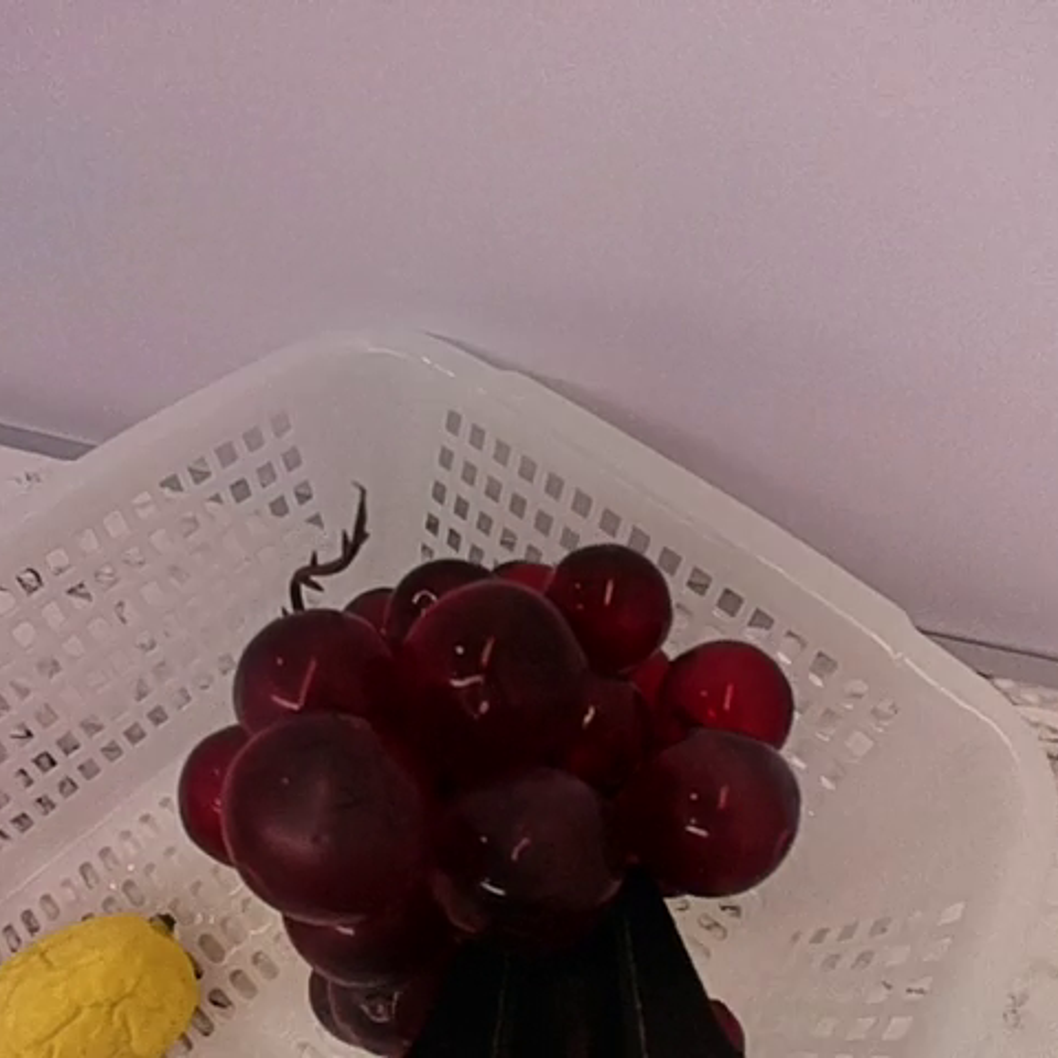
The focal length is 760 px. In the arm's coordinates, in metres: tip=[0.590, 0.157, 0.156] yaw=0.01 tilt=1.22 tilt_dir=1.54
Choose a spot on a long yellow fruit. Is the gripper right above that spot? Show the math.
Long yellow fruit: at (104, 990)
Spot straight below the gripper: (552, 907)
Error right in the picture ≈ -0.106 m
Error up in the picture ≈ -0.011 m
Picture right, in the arm's axes = (cos(yaw), sin(yaw)) = (cos(0.01), sin(0.01)) = (1.000, 0.010)
Picture up, in the arm's axes = (-sin(yaw), cos(yaw)) = (-0.010, 1.000)
Move = error right × picture right + error up × picture up = -0.106 × (1.000, 0.010) + (-0.011) × (-0.010, 1.000) = (-0.106, -0.012) m
Target = tip + move = (0.590, 0.157) + (-0.106, -0.012) = (0.484, 0.145) m
Distance to move = √((-0.106)² + (-0.012)²) = 0.107 m
Lined up (within 0.02 m)? 0.107 ≥ 0.02, so no
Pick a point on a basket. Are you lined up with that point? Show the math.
Basket: at (49, 662)
Spot straight below the gripper: (552, 907)
Error right in the picture ≈ -0.142 m
Error up in the picture ≈ 0.077 m
Picture right, in the arm's axes = (cos(yaw), sin(yaw)) = (cos(0.01), sin(0.01)) = (1.000, 0.010)
Picture up, in the arm's axes = (-sin(yaw), cos(yaw)) = (-0.010, 1.000)
Move = error right × picture right + error up × picture up = -0.142 × (1.000, 0.010) + 0.077 × (-0.010, 1.000) = (-0.143, 0.076) m
Target = tip + move = (0.590, 0.157) + (-0.143, 0.076) = (0.447, 0.233) m
Distance to move = √((-0.143)² + 0.076²) = 0.162 m
Lined up (within 0.02 m)? 0.162 ≥ 0.02, so no
